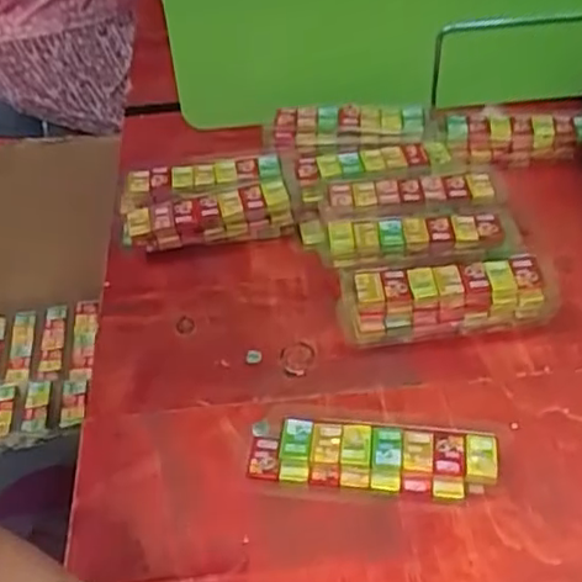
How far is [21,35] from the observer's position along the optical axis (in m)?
1.131

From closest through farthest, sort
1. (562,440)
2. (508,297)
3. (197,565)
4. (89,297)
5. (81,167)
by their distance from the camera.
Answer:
(197,565) < (562,440) < (508,297) < (81,167) < (89,297)

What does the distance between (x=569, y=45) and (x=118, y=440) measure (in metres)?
0.499

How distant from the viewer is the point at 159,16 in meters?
0.776

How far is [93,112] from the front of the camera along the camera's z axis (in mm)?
1218

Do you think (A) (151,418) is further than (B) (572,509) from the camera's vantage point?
Yes

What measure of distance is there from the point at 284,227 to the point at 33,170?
1.234ft

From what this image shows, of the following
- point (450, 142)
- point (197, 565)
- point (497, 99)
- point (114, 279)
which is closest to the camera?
point (197, 565)

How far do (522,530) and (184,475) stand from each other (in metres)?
0.190

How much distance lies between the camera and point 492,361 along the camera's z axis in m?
0.480

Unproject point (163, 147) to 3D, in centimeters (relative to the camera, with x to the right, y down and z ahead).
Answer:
(-12.5, -14.0, 73.8)

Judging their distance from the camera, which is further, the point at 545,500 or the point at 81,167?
the point at 81,167

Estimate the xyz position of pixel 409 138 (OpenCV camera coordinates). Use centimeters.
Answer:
(9.7, -12.4, 61.6)

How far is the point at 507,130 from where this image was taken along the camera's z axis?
62.4cm

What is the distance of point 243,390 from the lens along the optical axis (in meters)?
0.474

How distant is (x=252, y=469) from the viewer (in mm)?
421

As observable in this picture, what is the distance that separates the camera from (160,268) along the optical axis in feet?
1.848

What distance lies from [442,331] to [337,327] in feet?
0.229

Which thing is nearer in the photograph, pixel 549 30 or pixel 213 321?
pixel 213 321

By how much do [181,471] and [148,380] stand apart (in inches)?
2.93

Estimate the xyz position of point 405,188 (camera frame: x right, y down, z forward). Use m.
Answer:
(0.085, -0.077, 0.560)

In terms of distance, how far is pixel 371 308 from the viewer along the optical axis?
1.585 ft

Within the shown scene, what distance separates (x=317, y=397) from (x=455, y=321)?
0.344 ft
